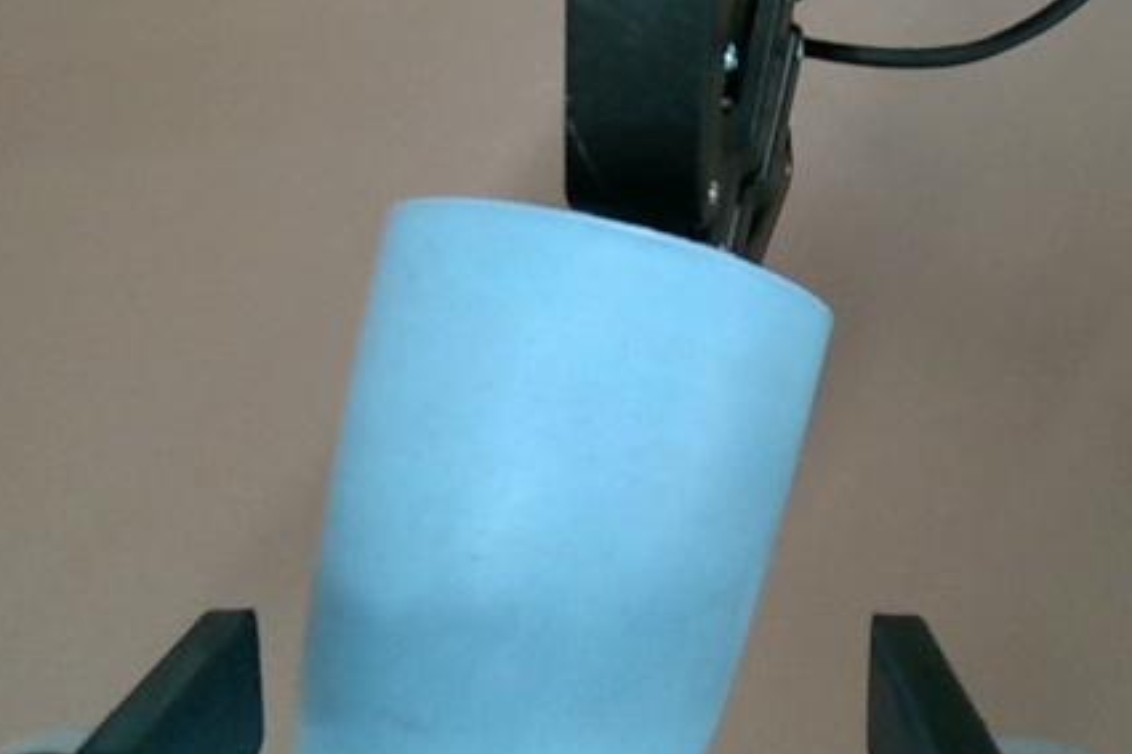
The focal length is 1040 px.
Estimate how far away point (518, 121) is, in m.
0.60
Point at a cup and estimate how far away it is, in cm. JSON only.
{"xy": [542, 542], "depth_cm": 15.0}
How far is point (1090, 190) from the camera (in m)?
0.63
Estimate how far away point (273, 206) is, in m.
0.57
